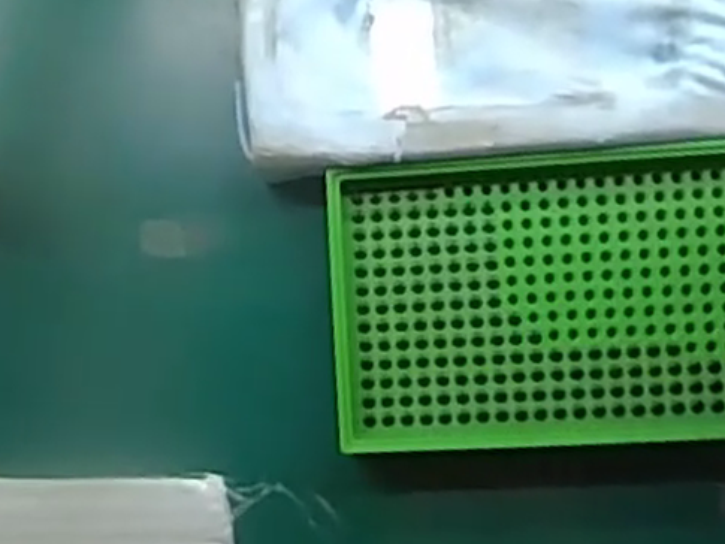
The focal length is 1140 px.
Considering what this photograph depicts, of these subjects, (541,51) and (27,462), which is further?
(27,462)

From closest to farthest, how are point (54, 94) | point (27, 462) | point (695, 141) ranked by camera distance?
1. point (695, 141)
2. point (54, 94)
3. point (27, 462)

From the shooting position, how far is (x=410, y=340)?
372 mm

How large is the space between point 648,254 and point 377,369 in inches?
3.68

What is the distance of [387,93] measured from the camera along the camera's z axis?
0.365 m

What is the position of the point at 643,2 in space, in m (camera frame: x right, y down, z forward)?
(0.088, -0.084, 0.358)

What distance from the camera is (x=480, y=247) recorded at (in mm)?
372

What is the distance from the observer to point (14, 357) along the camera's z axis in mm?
538

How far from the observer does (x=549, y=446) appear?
36.9cm

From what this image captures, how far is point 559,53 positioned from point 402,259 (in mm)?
84

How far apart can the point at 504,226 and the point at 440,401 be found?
6.0 centimetres

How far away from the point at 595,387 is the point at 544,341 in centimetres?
2.1

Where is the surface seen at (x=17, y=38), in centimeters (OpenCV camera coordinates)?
(-14.8, -10.1, 48.0)

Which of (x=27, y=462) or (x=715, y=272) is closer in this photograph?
(x=715, y=272)

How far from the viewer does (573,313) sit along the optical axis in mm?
368

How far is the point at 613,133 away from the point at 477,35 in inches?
2.20

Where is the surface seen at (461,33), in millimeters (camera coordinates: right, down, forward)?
(32, -78, 373)

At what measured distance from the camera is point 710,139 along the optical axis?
35.6 centimetres

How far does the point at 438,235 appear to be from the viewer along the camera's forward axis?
0.373 m

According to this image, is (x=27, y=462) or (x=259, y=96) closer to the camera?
(x=259, y=96)

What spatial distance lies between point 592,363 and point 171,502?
5.79 inches

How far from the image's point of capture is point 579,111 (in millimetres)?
356

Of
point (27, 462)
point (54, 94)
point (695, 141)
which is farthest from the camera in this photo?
point (27, 462)
